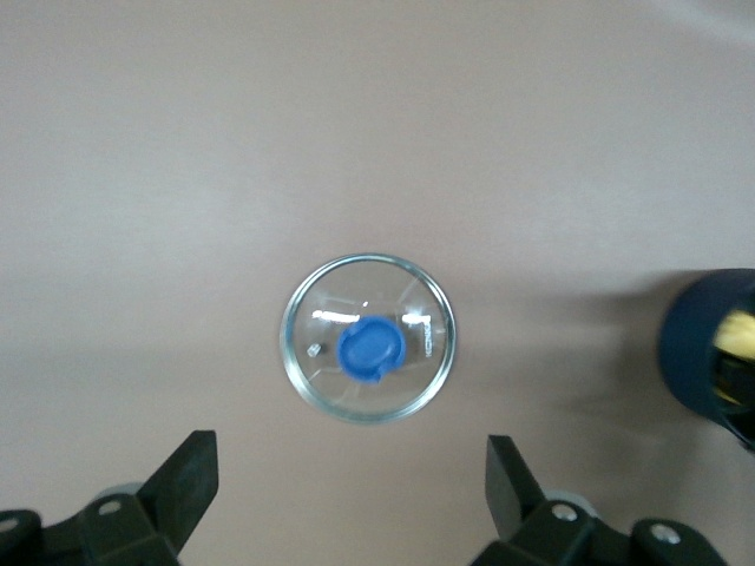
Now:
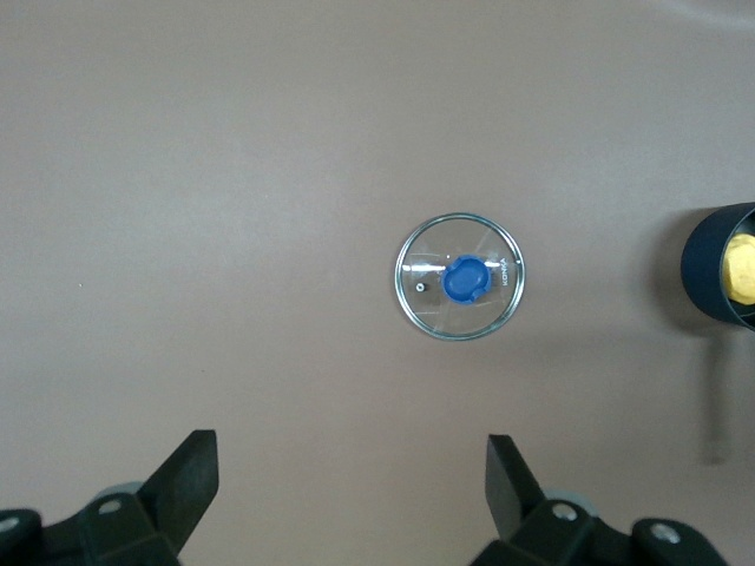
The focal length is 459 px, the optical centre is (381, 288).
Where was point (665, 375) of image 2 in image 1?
[628, 481]
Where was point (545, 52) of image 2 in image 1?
[502, 50]
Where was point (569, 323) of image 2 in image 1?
[510, 407]
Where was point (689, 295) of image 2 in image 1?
[665, 380]
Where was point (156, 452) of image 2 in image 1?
out of view
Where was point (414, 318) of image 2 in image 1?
[304, 391]
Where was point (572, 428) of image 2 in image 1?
hidden
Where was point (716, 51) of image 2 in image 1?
[718, 71]
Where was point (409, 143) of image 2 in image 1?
[315, 154]
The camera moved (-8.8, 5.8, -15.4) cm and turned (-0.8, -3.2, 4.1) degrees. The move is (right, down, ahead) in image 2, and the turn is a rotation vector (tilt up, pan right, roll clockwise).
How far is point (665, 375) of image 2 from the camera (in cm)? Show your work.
Same point in image 1: (628, 481)
Lens distortion: small
Corrected for the turn = (628, 481) rotated by (0.8, 3.2, -4.1) degrees = (674, 460)
Shift in y = 460 - 375 = 85 px
Pixels from centre = 460 - 288 = 172 px
Depth = (focal length * move down - pixels from centre * move ahead) / shift = (459 * 5.8 - 172 * (-15.4)) / 85 = (2662.2 - (-2648.8)) / 85 = 5311 / 85 = 62.5 cm
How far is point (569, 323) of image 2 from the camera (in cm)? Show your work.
Same point in image 1: (510, 407)
Lens distortion: small
Corrected for the turn = (510, 407) rotated by (0.8, 3.2, -4.1) degrees = (546, 392)
Shift in y = 392 - 323 = 69 px
Pixels from centre = 392 - 288 = 104 px
Depth = (focal length * move down - pixels from centre * move ahead) / shift = (459 * 5.8 - 104 * (-15.4)) / 69 = (2662.2 - (-1601.6)) / 69 = 4263.8 / 69 = 61.8 cm
